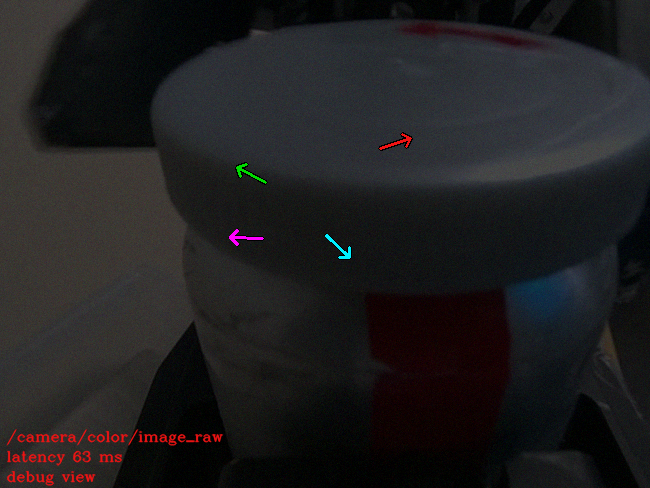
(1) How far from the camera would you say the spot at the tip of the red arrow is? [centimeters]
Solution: 5.4 cm
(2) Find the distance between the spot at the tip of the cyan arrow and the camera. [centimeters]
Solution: 5.1 cm
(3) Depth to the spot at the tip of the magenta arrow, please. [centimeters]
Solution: 5.7 cm
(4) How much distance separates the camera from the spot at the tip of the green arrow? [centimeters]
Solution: 5.2 cm
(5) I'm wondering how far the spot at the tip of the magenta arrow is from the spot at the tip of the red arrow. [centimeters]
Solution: 2.3 cm
